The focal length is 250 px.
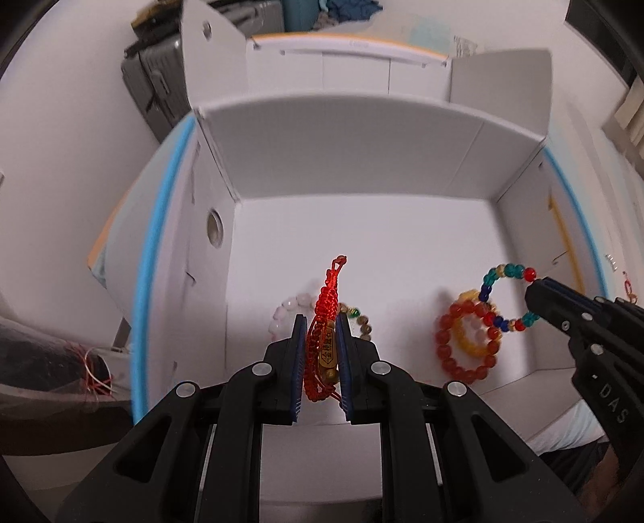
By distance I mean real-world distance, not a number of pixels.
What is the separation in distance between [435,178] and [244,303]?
229mm

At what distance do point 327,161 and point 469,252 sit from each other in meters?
0.179

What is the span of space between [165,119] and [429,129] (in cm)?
64.1

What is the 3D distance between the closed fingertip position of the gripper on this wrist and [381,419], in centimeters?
7.3

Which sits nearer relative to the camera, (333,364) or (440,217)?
(333,364)

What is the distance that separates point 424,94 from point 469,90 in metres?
0.081

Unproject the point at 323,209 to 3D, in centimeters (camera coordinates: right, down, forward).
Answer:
(0.4, -5.6, 25.0)

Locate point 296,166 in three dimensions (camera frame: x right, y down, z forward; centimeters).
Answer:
(-2.1, -8.9, 21.4)

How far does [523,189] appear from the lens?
206 mm

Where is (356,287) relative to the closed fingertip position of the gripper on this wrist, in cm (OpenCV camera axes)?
(3.2, -1.4, 9.1)

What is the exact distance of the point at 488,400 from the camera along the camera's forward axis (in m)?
0.183

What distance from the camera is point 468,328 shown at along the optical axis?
20.5 centimetres

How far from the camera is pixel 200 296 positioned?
0.542 ft

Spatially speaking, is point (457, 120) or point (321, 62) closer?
point (457, 120)

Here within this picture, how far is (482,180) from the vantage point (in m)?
0.228

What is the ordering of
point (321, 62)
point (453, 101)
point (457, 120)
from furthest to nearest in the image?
point (453, 101) → point (321, 62) → point (457, 120)

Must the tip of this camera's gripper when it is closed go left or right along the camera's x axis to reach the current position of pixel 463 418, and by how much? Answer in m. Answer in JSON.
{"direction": "right", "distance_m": 0.038}

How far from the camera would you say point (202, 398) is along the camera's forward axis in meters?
0.062

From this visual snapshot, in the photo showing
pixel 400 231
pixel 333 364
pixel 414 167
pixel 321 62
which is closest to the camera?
pixel 333 364

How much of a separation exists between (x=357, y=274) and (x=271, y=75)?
0.329 m

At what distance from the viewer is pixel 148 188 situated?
11.45 inches

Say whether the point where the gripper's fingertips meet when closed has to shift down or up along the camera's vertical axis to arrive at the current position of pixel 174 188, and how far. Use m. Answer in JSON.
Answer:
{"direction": "up", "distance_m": 0.080}

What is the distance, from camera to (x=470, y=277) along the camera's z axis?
226mm

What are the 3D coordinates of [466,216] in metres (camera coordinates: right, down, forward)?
(0.173, -0.057, 0.252)

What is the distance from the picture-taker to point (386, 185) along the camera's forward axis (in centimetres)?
24.4

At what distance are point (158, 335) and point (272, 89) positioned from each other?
0.372m

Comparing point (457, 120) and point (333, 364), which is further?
point (457, 120)
